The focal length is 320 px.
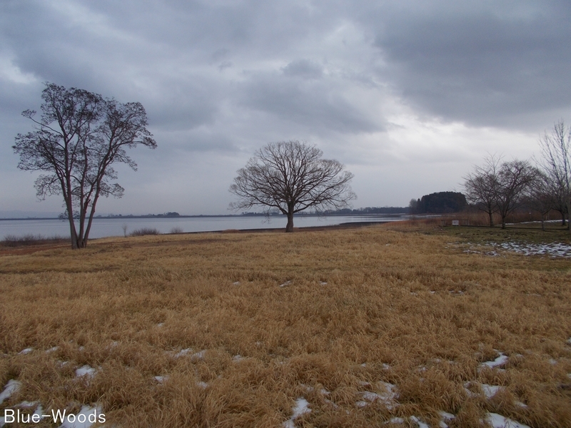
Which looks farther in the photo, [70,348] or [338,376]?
[70,348]

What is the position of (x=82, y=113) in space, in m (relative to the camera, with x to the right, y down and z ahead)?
(-12.25, -6.05, 19.11)

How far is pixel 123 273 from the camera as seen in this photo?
1030cm

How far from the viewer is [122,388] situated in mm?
3393

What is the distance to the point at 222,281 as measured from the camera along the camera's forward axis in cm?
898

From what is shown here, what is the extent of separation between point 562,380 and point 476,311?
8.24ft

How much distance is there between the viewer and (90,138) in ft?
64.7

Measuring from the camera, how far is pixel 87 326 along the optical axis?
17.6 feet

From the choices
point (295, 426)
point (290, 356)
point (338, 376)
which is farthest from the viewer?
point (290, 356)

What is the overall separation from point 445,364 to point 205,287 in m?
5.89

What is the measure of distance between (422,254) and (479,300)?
7813 mm

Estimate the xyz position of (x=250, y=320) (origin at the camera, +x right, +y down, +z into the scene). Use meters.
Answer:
(-0.63, 1.96, 5.80)

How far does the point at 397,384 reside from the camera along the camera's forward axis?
3602 mm

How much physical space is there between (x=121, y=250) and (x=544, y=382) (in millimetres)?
18823

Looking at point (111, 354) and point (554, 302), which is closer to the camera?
point (111, 354)

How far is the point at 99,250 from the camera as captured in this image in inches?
714

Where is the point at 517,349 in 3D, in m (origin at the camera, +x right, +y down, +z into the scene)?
(3.26, 1.90, 4.44)

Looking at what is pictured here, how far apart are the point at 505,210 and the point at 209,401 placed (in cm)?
3304

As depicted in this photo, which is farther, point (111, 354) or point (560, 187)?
point (560, 187)

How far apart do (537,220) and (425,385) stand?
48.9 meters

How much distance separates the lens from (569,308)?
6141 millimetres

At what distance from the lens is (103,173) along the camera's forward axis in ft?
66.5

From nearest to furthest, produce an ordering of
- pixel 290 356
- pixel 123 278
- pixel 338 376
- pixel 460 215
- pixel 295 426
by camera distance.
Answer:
pixel 295 426 → pixel 338 376 → pixel 290 356 → pixel 123 278 → pixel 460 215
